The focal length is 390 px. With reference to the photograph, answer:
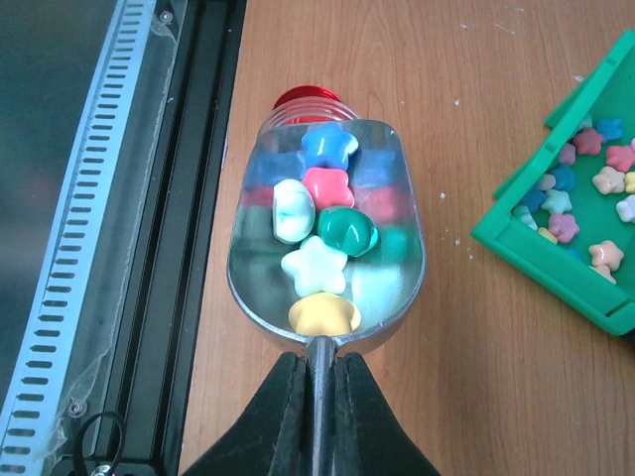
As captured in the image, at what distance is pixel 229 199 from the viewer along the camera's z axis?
12.58 inches

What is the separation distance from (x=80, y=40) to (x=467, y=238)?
40.3 centimetres

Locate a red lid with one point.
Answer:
(310, 97)

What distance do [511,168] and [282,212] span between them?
0.269 m

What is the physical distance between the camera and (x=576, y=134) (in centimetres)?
32.8

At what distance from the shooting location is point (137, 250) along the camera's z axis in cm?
30.6

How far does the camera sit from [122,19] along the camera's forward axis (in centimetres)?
37.8

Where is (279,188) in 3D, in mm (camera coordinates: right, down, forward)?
(-14, -18, 141)

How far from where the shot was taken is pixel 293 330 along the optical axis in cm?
11.5

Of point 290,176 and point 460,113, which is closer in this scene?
point 290,176

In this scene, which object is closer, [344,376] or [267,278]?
[344,376]

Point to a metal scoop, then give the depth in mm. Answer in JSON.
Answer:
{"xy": [387, 288], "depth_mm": 123}

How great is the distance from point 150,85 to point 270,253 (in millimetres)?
298

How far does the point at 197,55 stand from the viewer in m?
0.366

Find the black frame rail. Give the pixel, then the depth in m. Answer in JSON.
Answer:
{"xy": [198, 198], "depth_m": 0.322}

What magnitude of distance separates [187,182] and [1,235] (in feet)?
0.500

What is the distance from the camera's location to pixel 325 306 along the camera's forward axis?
0.119 meters

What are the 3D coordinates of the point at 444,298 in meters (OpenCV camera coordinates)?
(0.097, 0.047, 0.297)

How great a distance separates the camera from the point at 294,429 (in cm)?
6.5
